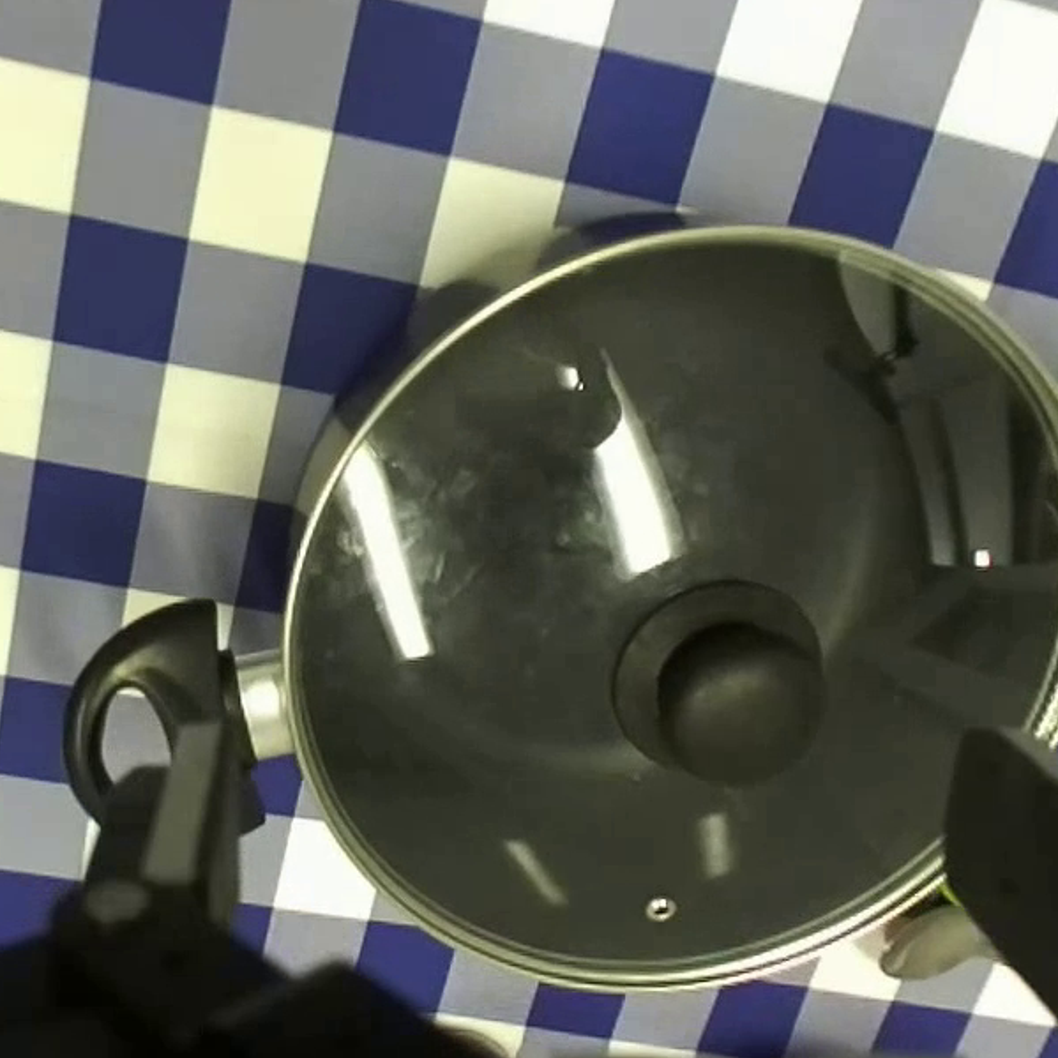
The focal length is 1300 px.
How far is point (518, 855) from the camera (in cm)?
43.3
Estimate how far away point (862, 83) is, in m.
0.441
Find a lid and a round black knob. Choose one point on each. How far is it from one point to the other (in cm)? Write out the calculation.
Lid: pixel (700, 557), depth: about 39.8 cm
Round black knob: pixel (739, 680), depth: about 34.9 cm
Offset across the image: about 3.6 cm
Depth offset = 39.8 - 34.9 = 4.9 cm
Total distance = sqrt(offset across the image^2 + depth offset^2) = sqrt(3.6^2 + 4.9^2) = 6.1 cm
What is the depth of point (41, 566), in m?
0.487
